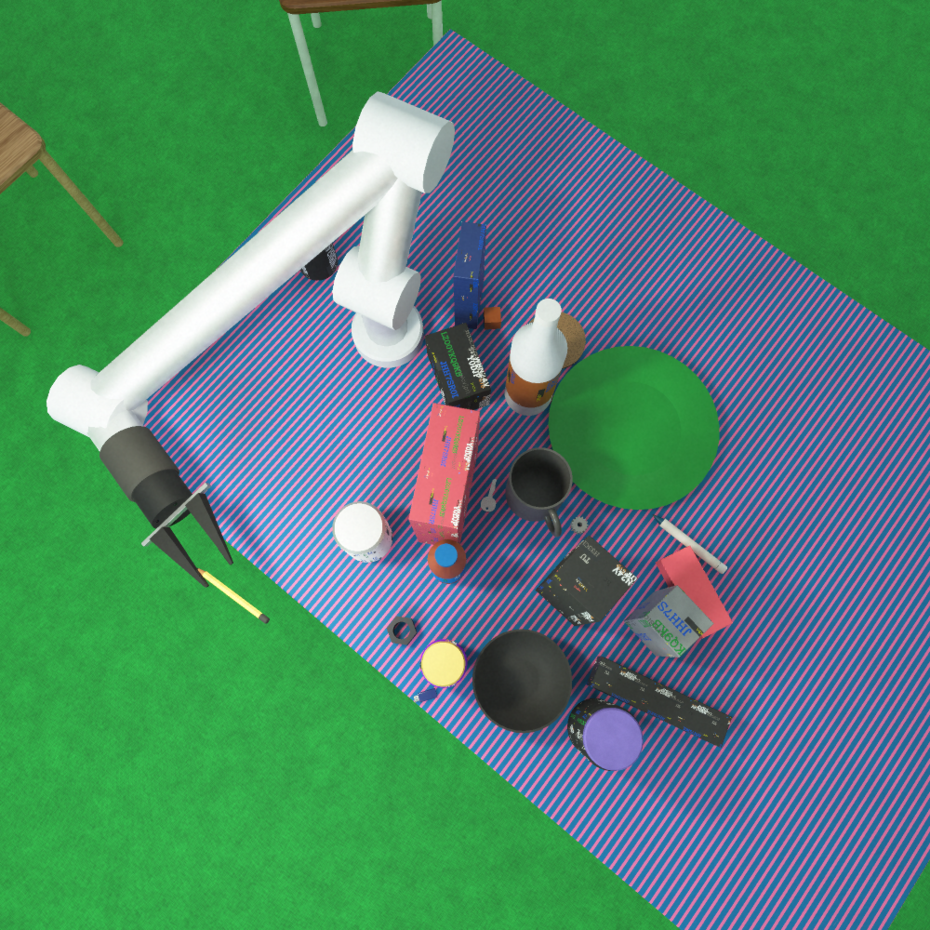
I'm wondering how far the gear near column 577, row 528 is from the can near column 362, row 531. Use cm.
32.6 centimetres
I'm wondering how far the box near column 445, row 474 is from the mug near column 538, row 486. Use cm.
25.0 centimetres
I'm wondering how far pixel column 763, row 623 is from pixel column 400, row 707. Use cm.
111.4 centimetres
I'm wondering how far pixel column 289, row 390 is from pixel column 405, row 479. Use cm.
23.9 centimetres
I'm wondering how far pixel column 178, row 362 is from pixel column 164, row 425. Use cm.
21.6 centimetres
